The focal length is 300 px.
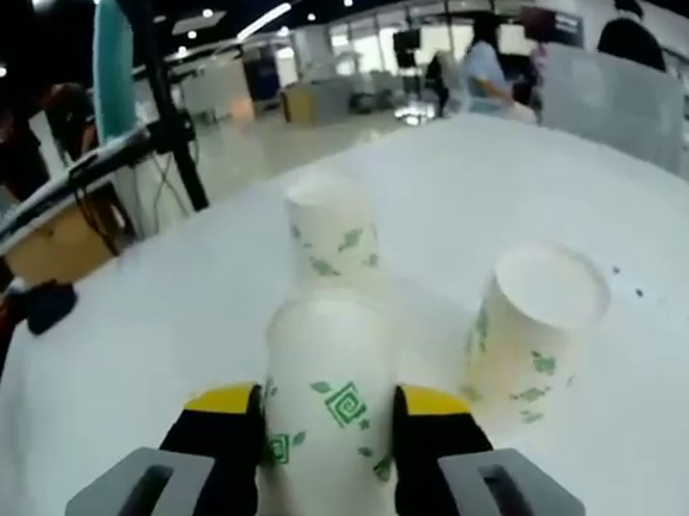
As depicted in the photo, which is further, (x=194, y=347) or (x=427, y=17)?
(x=427, y=17)

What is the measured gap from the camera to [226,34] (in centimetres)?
387.2

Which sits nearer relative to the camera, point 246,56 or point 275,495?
point 275,495

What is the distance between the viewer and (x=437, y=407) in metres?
0.088

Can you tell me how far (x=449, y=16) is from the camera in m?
3.434

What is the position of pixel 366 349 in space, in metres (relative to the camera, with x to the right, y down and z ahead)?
(0.009, 0.034, 0.106)

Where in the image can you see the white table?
(646, 335)

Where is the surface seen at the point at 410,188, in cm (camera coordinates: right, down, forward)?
(8.7, -9.0, 37.6)

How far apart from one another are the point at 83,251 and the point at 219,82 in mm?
4353

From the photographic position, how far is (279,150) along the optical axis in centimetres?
353.8

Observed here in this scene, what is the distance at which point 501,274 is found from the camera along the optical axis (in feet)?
0.381

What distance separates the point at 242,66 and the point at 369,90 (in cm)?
228.5

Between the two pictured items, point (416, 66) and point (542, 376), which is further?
point (416, 66)

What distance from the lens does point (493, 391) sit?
0.121 meters

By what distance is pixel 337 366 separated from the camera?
98mm

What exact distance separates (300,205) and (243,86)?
5459 millimetres

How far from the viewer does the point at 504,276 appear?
11.4 cm

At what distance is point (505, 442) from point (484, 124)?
0.764m
